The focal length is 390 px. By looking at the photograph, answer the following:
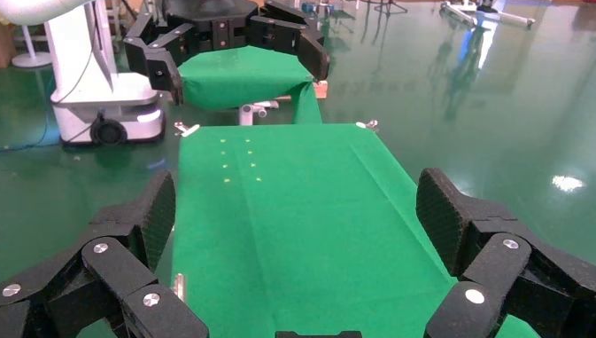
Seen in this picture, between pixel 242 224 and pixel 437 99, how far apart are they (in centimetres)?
210.1

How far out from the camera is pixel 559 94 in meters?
2.68

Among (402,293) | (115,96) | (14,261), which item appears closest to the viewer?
(402,293)

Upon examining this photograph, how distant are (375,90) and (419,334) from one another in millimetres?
2172

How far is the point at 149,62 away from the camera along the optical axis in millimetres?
254

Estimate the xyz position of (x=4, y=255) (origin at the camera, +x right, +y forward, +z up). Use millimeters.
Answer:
(-965, 1207, -287)

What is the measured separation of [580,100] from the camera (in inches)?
103.37

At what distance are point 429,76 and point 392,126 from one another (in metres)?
0.85

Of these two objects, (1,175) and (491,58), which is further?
(491,58)

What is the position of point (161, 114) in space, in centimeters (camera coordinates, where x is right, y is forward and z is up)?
(-67.5, 185.7, 26.7)

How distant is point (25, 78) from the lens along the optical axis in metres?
2.36

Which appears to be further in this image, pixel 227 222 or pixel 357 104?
pixel 357 104

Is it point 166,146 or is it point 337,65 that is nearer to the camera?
point 166,146

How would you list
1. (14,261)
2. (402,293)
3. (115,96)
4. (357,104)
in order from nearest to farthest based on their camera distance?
(402,293)
(14,261)
(115,96)
(357,104)

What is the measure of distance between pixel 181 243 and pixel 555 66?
3.42m

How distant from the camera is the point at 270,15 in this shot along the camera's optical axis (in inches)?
12.51

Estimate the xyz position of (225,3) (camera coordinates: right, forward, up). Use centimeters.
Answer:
(-5.8, 30.1, 13.3)

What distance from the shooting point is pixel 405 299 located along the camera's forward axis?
25.67 inches

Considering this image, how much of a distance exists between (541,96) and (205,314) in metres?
2.80

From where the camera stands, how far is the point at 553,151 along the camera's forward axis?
208.2cm

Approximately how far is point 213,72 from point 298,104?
0.34 m

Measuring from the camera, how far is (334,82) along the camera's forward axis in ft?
8.81

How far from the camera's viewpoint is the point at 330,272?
2.241 ft
